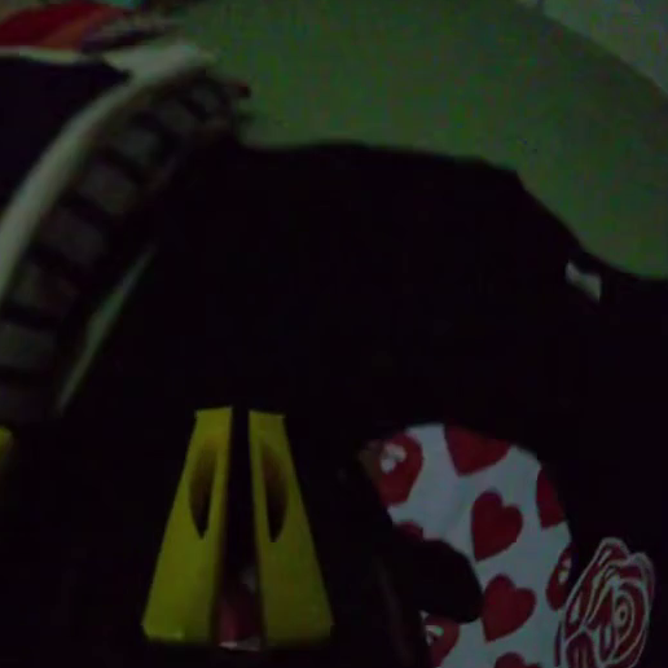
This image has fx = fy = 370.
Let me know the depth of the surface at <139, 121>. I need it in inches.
8.4

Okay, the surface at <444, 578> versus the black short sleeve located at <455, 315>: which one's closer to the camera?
surface at <444, 578>

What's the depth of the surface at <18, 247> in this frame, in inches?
6.3

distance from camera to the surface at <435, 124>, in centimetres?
37.2

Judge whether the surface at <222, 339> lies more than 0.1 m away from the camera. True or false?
true

